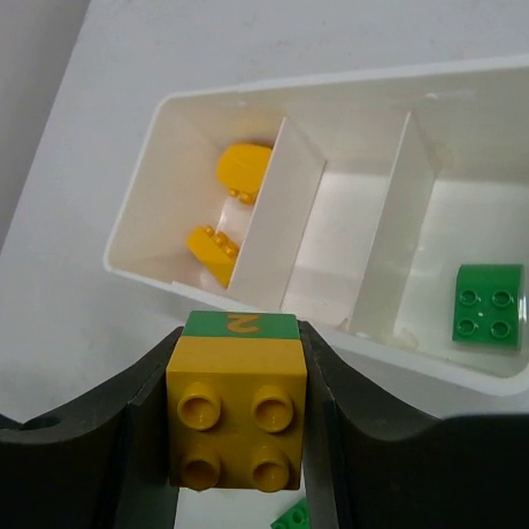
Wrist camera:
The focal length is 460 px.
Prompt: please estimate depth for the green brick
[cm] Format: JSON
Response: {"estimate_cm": 23.8}

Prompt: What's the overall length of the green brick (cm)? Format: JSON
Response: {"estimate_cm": 4.5}

